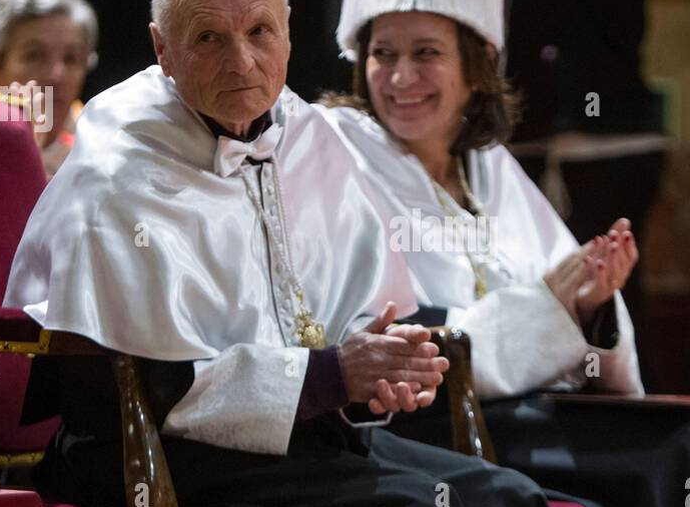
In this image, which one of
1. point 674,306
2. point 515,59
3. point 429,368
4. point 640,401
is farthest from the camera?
point 674,306

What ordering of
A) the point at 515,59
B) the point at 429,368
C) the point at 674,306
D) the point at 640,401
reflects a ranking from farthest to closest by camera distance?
the point at 674,306, the point at 515,59, the point at 640,401, the point at 429,368

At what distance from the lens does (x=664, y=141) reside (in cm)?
1046

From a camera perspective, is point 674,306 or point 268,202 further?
point 674,306

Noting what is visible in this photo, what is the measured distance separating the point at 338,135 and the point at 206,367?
97 centimetres

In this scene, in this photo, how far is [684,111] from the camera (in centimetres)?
1381

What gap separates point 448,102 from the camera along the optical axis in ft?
25.0

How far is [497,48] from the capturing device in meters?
7.74

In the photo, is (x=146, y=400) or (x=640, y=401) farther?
(x=640, y=401)

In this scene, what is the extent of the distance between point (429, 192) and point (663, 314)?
516 centimetres

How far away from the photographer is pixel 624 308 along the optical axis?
7.36 m

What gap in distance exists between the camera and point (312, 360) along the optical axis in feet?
19.6

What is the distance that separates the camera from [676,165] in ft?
44.7

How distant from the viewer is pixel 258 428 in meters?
5.95

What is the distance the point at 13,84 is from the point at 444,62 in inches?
34.5

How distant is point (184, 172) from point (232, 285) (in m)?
0.20

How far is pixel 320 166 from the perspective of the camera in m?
6.69

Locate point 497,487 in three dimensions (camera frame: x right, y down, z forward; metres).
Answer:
(0.25, 0.38, 6.34)

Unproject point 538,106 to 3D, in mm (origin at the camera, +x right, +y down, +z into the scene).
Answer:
(494, -375, 9877)

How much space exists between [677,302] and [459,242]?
529 centimetres

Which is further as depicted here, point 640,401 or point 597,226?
point 597,226

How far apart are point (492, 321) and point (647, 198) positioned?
3.20 meters

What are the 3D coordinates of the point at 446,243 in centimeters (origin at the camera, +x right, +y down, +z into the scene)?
(20, -2, 756)
